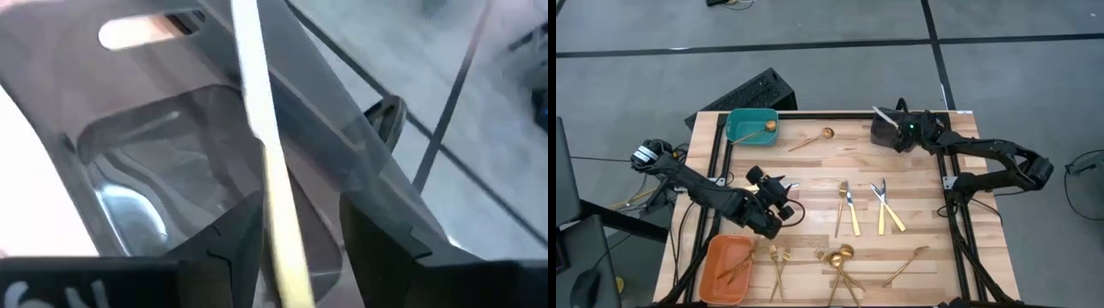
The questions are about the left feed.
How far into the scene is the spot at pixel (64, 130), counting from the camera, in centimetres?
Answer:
Approximately 16.6 cm
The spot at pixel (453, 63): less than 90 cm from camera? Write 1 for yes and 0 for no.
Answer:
0
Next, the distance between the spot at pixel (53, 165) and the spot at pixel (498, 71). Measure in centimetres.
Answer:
Approximately 312.0 cm
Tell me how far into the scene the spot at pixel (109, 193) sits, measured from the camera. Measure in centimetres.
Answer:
Approximately 16.3 cm
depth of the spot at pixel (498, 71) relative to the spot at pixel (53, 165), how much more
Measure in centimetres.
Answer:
Approximately 224.8 cm
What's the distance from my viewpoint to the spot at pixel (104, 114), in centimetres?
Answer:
Approximately 17.9 cm
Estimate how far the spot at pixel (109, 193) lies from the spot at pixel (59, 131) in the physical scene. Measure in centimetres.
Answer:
Approximately 4.9 cm
